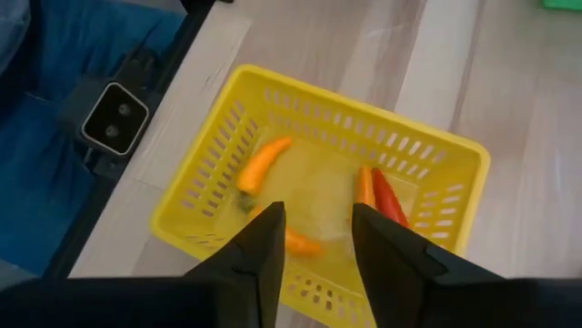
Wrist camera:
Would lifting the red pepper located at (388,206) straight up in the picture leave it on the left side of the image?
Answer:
no
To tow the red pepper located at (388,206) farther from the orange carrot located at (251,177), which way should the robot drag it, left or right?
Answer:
right
